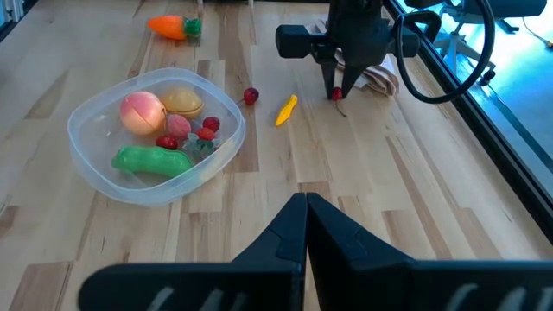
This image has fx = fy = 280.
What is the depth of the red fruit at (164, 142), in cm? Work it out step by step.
True size ≈ 2.5 cm
Edge pixels: (155, 142), (177, 142)
Size in the image = 177 - 155 = 22 px
Depth = focal length · true size / size in the image = 280 · 2.5 / 22 = 31.8 cm
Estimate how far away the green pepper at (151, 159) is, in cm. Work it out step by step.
True size ≈ 2.8 cm
Edge pixels: (151, 172), (153, 146)
Size in the image = √((153 - 151)² + (172 - 146)²) = 26 px
Depth = focal length · true size / size in the image = 280 · 2.8 / 26 = 30.2 cm
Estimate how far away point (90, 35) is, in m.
0.48
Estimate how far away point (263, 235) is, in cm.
7.2
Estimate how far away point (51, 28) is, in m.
0.48
